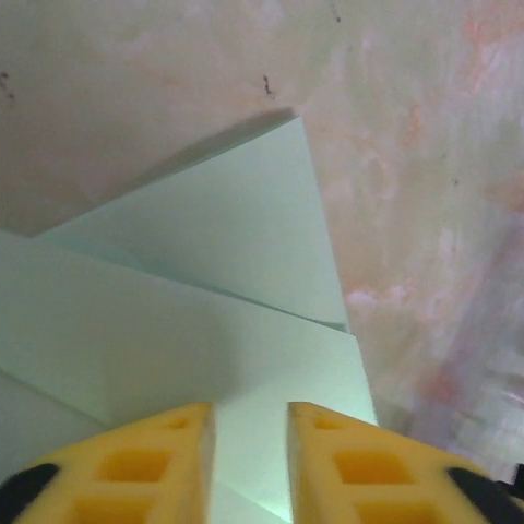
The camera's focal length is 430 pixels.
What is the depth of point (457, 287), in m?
0.188
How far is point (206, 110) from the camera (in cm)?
8.5
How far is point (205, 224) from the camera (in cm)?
9.0
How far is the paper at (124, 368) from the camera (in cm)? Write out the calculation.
True span ≈ 2.9 cm
Edges: (98, 419), (170, 282)
Apparent span = √((170 - 98)² + (419 - 282)²) = 155 px
Distance from the camera = focal length × true span / apparent span = 430 × 2.9 / 155 = 8.0 cm
